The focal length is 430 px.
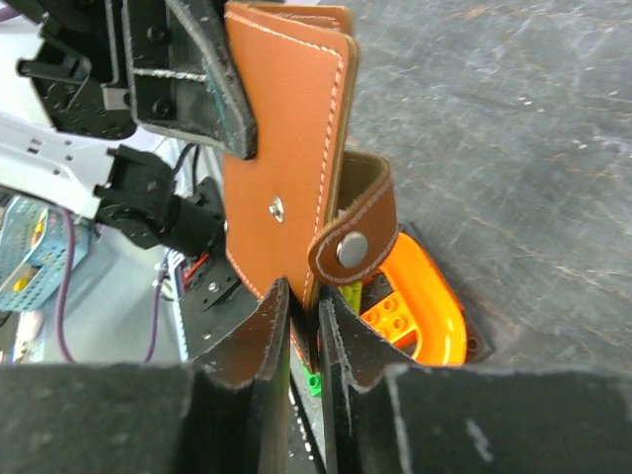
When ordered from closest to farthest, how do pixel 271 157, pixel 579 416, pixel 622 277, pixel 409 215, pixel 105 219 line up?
pixel 579 416
pixel 271 157
pixel 622 277
pixel 409 215
pixel 105 219

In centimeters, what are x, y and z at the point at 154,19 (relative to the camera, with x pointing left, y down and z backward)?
(6.4, -8.6, -16.6)

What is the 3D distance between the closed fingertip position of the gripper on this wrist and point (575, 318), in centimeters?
19.6

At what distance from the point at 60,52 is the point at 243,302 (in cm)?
27.1

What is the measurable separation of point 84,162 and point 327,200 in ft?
1.225

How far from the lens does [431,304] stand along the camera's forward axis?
290 mm

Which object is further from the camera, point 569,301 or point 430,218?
point 430,218

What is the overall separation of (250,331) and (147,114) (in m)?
0.125

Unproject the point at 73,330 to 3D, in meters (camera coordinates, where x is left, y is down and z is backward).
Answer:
(0.396, 0.153, -0.686)

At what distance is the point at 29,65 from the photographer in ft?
0.902

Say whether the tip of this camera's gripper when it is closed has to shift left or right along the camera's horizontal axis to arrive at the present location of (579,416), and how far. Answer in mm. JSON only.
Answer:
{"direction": "right", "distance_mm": 23}

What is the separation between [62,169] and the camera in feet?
1.285

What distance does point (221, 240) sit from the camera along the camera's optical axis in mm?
510

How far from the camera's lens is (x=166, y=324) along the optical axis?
525 millimetres

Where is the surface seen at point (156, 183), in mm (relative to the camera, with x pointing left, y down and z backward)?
(166, -56, -442)

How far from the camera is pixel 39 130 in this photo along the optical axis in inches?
15.38

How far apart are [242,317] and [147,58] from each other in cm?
30.9

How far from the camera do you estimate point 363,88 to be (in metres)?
0.470

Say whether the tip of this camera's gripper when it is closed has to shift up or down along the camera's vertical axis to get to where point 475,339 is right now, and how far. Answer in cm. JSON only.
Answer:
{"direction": "down", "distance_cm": 5.0}

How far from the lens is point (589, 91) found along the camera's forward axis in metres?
0.308

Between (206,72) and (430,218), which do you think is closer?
(206,72)

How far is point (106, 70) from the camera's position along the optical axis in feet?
0.891

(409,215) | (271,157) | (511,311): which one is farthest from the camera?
(409,215)

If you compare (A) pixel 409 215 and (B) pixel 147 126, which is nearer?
(B) pixel 147 126

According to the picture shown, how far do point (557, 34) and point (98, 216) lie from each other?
444 millimetres

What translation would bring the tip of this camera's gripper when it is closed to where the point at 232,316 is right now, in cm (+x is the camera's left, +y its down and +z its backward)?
(8.4, 6.7, -29.9)

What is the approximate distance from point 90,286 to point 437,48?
636 millimetres
